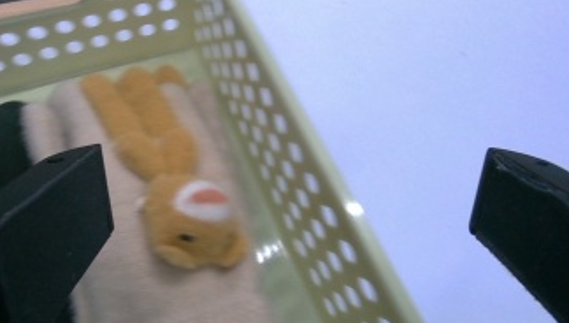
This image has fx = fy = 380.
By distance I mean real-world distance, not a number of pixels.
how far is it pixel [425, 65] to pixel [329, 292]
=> 198 millimeters.
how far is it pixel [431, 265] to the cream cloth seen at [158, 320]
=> 149 millimeters.
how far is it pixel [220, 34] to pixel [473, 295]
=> 201 millimeters.
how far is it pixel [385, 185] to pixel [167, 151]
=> 132 millimeters.
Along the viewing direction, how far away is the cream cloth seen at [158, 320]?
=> 168 millimeters.
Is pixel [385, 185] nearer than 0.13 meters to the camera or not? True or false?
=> False.
